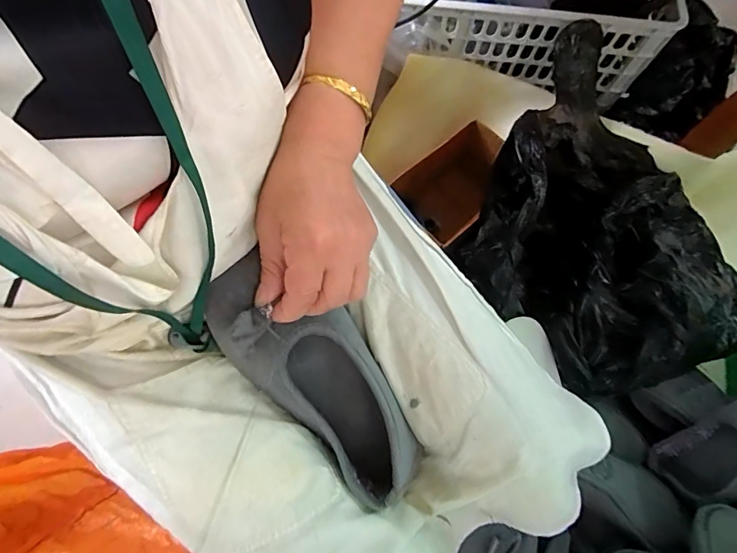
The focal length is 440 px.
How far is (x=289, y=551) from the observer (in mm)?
317

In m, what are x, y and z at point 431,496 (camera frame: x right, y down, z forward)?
(0.055, 0.193, 0.386)

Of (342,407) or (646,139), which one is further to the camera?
(646,139)

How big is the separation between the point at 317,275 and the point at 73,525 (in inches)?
24.25

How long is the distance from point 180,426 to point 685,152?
2.601 feet

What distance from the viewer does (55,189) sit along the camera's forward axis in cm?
19.1

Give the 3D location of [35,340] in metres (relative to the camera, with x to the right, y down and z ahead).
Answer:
(-0.242, 0.046, 0.320)

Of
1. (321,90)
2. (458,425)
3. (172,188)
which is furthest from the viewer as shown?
(458,425)

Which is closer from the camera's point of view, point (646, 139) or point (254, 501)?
point (254, 501)

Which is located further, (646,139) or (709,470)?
(646,139)

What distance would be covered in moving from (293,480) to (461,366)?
0.505 feet

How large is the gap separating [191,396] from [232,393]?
0.03 m

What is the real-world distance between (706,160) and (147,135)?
2.605ft

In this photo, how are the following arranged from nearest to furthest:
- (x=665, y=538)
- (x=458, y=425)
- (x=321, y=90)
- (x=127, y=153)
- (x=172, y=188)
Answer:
(x=127, y=153) → (x=172, y=188) → (x=321, y=90) → (x=458, y=425) → (x=665, y=538)

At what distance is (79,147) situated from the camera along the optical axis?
0.19m

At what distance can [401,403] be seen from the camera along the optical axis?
1.200 ft

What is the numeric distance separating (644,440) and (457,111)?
648mm

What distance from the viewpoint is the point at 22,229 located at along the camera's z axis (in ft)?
0.61

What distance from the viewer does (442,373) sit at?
354mm

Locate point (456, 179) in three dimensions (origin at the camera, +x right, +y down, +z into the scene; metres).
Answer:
(0.179, -0.198, 0.901)

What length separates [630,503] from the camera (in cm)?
60.6

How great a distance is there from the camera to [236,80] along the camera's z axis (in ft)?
0.68

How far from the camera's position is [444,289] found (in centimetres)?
37.2
